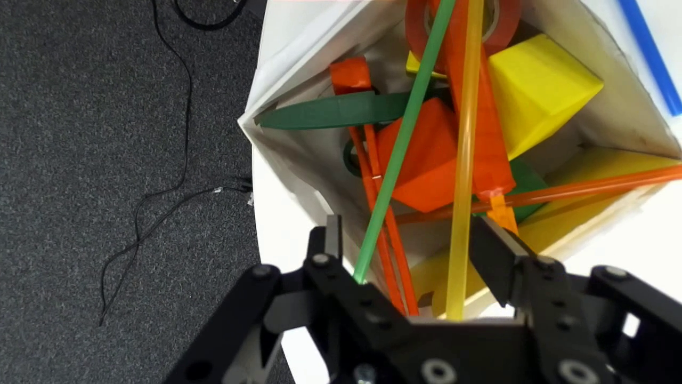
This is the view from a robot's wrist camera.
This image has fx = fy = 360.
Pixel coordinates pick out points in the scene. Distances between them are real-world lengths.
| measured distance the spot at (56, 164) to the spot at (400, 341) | 1498 millimeters |
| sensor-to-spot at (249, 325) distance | 91 millimeters |
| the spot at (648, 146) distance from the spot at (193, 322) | 1335 millimeters |
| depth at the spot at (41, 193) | 1260 millimeters |
